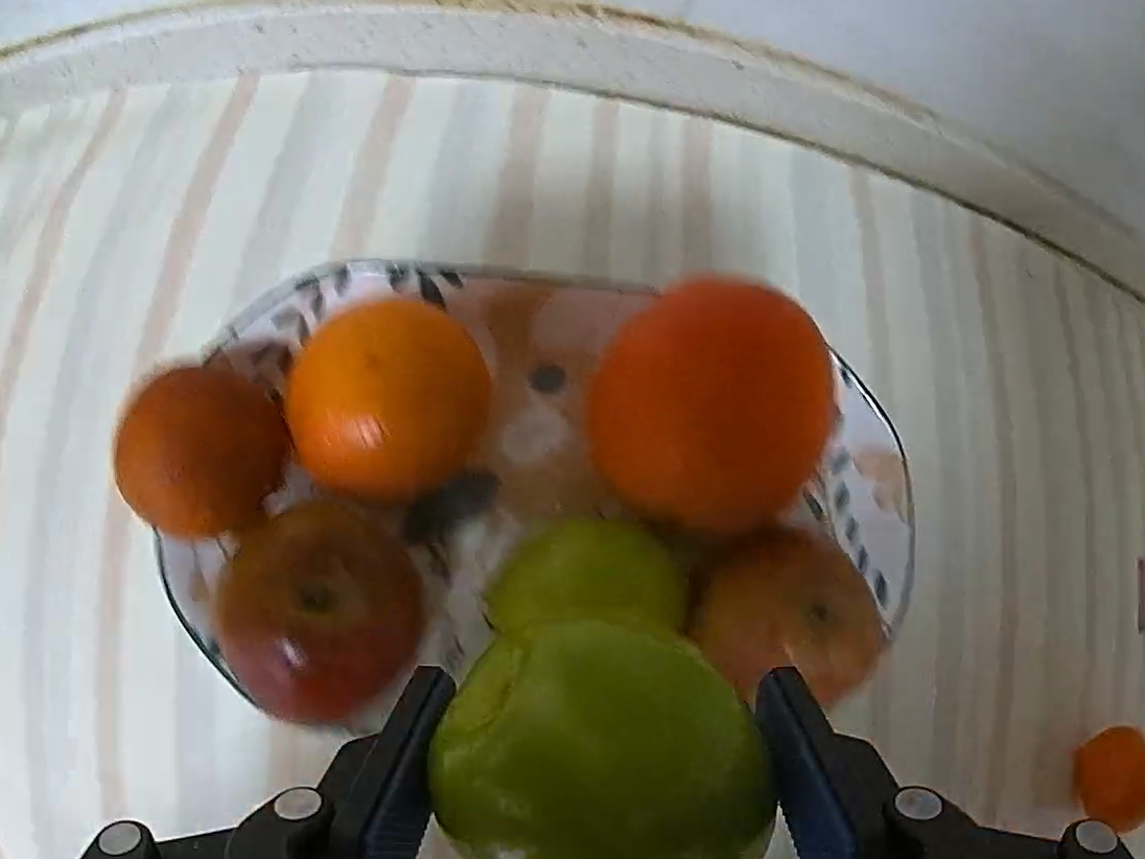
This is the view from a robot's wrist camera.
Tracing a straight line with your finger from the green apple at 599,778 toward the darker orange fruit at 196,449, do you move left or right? left
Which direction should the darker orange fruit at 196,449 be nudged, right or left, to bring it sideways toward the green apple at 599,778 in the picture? right
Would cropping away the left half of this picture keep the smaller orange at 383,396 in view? no
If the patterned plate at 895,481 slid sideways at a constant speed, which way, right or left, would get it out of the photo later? left
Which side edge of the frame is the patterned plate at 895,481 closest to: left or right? right
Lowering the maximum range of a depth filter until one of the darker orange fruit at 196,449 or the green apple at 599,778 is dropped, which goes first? the darker orange fruit
